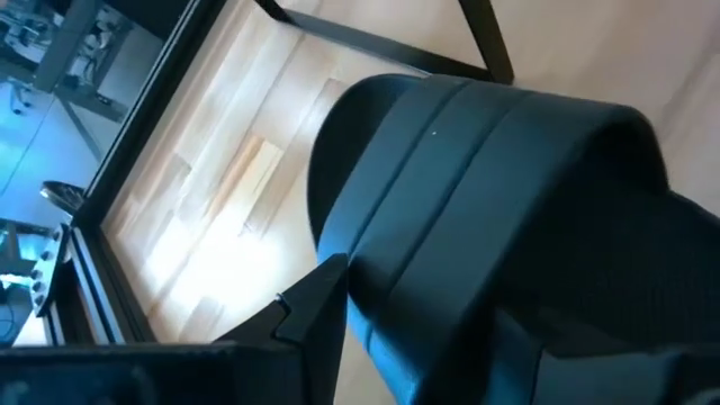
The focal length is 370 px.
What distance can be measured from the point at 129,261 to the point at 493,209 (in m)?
0.32

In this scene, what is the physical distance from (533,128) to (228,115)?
0.839ft

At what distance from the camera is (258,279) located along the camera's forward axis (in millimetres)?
216

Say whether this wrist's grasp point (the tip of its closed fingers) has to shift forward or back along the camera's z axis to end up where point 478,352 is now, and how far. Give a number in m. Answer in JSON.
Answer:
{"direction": "back", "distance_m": 0.030}

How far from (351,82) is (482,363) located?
19.0 cm

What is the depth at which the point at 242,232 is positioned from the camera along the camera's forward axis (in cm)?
23.6

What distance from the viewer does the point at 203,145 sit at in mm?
292

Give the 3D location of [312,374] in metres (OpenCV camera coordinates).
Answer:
(-0.009, 0.029, 0.063)

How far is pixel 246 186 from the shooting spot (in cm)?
24.8

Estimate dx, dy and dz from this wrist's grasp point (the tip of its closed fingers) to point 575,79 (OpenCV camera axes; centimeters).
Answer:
(8.1, -7.4, 4.6)

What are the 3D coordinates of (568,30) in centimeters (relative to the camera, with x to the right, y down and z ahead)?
(9.3, -8.0, 16.4)

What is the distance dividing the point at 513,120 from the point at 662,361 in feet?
0.20

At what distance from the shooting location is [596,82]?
0.15 m

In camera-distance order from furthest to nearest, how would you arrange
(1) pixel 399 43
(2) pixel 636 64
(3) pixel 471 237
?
1. (1) pixel 399 43
2. (2) pixel 636 64
3. (3) pixel 471 237

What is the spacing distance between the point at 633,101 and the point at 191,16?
36.8 cm

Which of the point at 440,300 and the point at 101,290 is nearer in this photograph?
the point at 440,300

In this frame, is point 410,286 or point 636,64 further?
point 636,64

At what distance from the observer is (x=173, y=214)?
28.5 centimetres

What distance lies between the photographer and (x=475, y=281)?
0.08m

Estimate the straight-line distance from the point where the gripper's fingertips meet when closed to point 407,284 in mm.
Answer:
21

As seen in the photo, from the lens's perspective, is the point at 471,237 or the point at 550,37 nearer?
the point at 471,237

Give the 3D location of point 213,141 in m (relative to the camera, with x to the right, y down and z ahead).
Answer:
(-0.119, -0.052, 0.287)

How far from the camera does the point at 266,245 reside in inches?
8.71

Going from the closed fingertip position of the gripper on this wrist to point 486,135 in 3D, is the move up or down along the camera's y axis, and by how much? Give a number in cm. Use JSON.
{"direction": "up", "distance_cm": 3.6}

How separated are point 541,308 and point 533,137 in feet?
0.12

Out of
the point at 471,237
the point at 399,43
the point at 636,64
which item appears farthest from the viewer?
the point at 399,43

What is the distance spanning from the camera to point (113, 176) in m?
0.36
